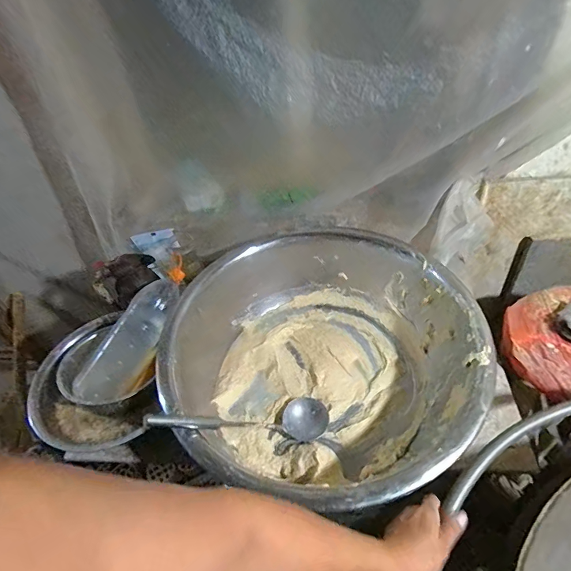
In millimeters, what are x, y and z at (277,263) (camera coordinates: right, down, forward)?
(-19, -53, 966)

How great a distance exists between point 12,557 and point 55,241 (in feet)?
4.192

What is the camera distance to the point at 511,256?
1043 millimetres

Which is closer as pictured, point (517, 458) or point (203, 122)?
point (517, 458)

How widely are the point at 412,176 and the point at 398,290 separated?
259 millimetres

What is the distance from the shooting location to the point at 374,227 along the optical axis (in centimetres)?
100.0

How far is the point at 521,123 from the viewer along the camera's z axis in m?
0.771

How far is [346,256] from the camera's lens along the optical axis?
3.137ft

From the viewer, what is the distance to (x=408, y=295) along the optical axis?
35.31 inches

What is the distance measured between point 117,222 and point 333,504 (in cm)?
89.7

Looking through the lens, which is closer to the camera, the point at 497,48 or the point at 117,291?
the point at 497,48

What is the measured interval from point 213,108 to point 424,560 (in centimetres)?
87.0

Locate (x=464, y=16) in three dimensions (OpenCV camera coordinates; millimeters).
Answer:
(305, -459, 669)

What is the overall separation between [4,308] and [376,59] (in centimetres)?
150.1

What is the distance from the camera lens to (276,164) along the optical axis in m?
0.932

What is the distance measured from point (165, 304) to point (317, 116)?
50.8 centimetres

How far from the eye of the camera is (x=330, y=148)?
2.846 feet

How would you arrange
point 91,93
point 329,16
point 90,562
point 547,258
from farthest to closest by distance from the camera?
1. point 547,258
2. point 91,93
3. point 329,16
4. point 90,562

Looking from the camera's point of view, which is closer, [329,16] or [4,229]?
[329,16]

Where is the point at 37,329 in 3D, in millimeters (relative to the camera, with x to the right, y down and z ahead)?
(-986, 173, 1563)

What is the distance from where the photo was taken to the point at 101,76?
2.593 feet

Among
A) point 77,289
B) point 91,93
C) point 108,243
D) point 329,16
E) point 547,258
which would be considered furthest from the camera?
point 77,289

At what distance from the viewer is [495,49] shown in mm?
698
